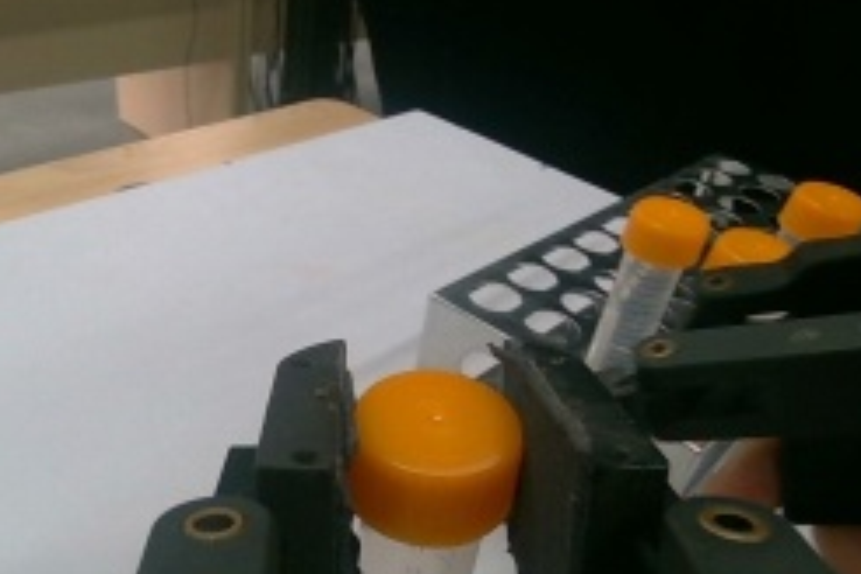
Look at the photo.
In terms of distance from the viewer, the orange screw cap at (670, 229) is, compared with the centrifuge tube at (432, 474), farther.
In image terms, the vertical direction the centrifuge tube must move to reach the orange screw cap at (670, 229) is up.
Left/right direction to push the centrifuge tube to the orange screw cap at (670, 229): right.
